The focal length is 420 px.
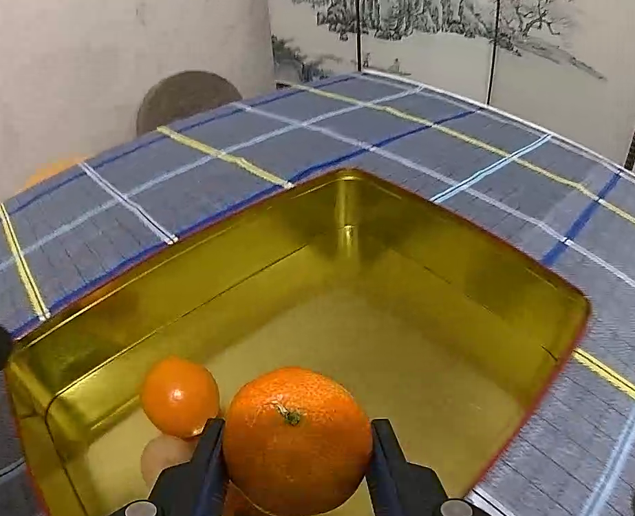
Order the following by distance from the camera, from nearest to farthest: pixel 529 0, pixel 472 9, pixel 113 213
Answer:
pixel 113 213 < pixel 529 0 < pixel 472 9

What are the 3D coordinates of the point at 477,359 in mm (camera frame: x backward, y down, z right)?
(-208, 51, 85)

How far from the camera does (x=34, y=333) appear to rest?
168 mm

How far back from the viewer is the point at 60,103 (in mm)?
1260

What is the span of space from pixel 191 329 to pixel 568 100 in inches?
36.38

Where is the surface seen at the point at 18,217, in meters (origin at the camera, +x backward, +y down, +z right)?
(-0.359, -0.054, -0.306)

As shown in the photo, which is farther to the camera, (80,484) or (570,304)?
(570,304)

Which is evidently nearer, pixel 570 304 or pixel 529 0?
pixel 570 304

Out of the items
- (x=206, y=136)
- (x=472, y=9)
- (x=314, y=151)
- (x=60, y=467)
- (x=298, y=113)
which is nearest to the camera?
(x=60, y=467)

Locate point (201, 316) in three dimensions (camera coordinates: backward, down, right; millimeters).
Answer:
(-237, 33, -67)

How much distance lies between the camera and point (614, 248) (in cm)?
28.9

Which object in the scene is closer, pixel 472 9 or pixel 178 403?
pixel 178 403

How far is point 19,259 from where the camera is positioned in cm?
30.1

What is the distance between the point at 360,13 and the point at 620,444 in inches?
55.35

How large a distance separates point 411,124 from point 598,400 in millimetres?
366

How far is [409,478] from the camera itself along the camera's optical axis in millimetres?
84

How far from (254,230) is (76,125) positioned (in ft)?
4.83

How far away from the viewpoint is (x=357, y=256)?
275 millimetres

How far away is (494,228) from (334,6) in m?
1.32

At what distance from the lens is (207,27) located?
149.8 centimetres

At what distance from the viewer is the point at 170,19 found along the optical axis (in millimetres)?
1394

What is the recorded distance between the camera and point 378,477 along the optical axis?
0.09 meters

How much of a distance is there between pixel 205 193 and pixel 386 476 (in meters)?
0.31
